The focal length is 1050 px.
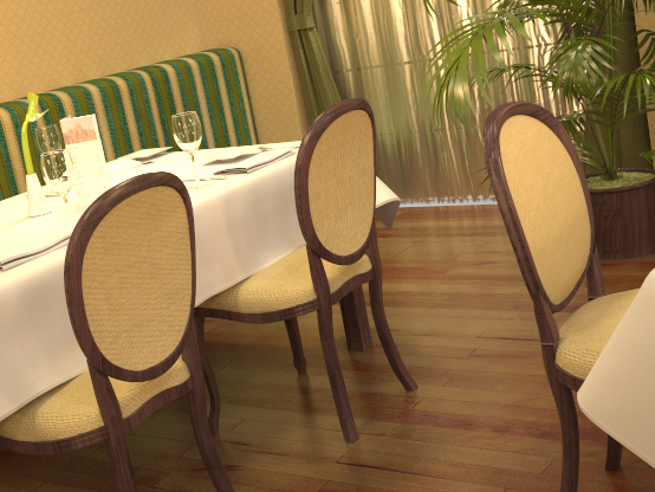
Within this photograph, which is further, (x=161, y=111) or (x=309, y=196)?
(x=161, y=111)

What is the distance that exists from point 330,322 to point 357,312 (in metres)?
0.69

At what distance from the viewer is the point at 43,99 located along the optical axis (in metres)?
4.67

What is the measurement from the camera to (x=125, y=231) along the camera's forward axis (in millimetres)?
2299

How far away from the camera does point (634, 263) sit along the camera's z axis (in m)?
4.18

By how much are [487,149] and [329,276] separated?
95 cm

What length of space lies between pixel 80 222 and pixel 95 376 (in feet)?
1.17

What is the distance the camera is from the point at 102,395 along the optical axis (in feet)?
7.59

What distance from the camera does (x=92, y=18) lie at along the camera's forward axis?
16.9 feet

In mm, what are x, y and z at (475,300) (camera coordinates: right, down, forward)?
(559, 206, 4062)

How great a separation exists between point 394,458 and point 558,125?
1026 mm

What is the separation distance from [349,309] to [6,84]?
6.77 ft

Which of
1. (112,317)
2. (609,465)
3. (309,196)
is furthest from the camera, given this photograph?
(309,196)

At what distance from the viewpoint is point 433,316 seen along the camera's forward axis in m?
3.98

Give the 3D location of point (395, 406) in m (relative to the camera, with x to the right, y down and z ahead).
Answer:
(0.20, 0.48, 3.24)

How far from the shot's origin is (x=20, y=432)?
238 cm

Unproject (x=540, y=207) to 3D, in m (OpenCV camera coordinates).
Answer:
(0.45, -0.08, 2.28)

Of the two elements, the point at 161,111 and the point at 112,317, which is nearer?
the point at 112,317

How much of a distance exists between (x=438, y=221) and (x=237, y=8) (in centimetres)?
167

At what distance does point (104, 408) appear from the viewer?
2.33 meters

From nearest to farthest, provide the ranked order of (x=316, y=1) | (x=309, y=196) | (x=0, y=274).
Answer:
(x=0, y=274)
(x=309, y=196)
(x=316, y=1)

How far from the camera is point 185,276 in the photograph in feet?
8.26

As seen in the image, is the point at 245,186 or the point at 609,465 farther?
the point at 245,186
